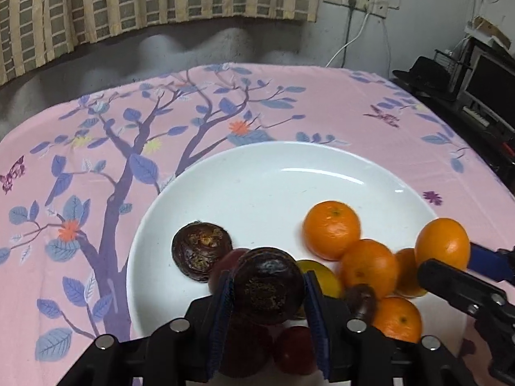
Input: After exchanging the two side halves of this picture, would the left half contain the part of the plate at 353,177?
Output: yes
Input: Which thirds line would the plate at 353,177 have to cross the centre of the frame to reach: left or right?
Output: left
